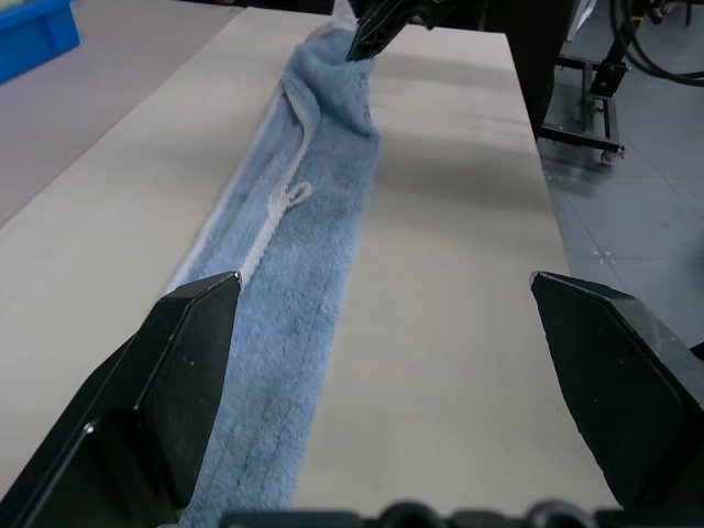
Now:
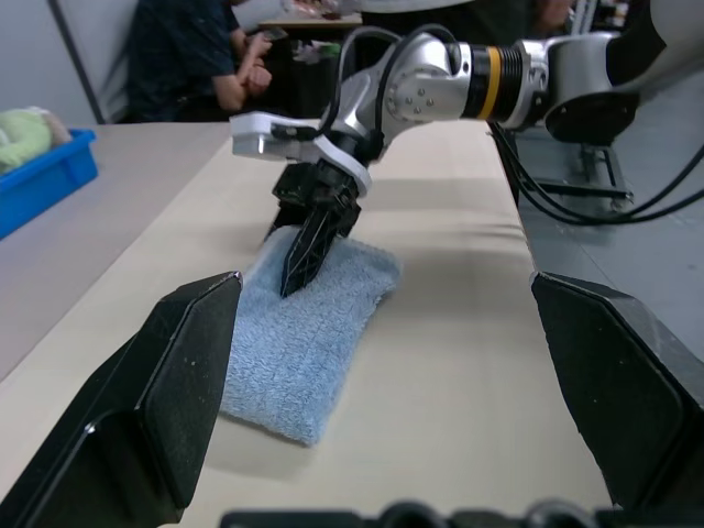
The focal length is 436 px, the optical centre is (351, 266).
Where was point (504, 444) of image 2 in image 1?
[499, 335]
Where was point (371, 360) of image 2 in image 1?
[373, 249]
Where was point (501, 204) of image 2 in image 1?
[511, 120]
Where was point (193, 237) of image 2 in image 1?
[188, 116]
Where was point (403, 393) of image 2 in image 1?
[404, 281]
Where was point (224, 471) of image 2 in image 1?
hidden
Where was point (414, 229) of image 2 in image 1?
[422, 133]
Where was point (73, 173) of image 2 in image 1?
[51, 35]
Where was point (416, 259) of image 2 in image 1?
[423, 161]
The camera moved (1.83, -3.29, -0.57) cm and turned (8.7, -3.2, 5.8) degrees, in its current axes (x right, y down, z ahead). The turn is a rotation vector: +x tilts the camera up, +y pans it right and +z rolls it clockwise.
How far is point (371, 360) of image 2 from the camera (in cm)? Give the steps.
Same point in image 1: (373, 249)
Lens distortion: small
With the camera's turn undone = (373, 249) rotated by (-8.7, 3.2, -5.8) degrees = (399, 312)
Disparity in y = 312 - 360 = -48 px
Pixels from centre = 312 - 266 = 46 px
Depth = (focal length * move down - pixels from centre * move ahead) / disparity = (436 * (-3.29) - 46 * (-0.57)) / (-48) = (-1434.44 - (-26.22)) / (-48) = -1408.22 / (-48) = 29.3 cm
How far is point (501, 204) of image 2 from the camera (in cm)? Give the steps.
Same point in image 1: (511, 120)
Lens distortion: small
With the camera's turn undone = (511, 120) rotated by (-8.7, 3.2, -5.8) degrees = (520, 172)
Disparity in y = 172 - 204 = -32 px
Pixels from centre = 172 - 266 = -94 px
Depth = (focal length * move down - pixels from centre * move ahead) / disparity = (436 * (-3.29) - (-94) * (-0.57)) / (-32) = (-1434.44 - 53.58) / (-32) = -1488.02 / (-32) = 46.5 cm
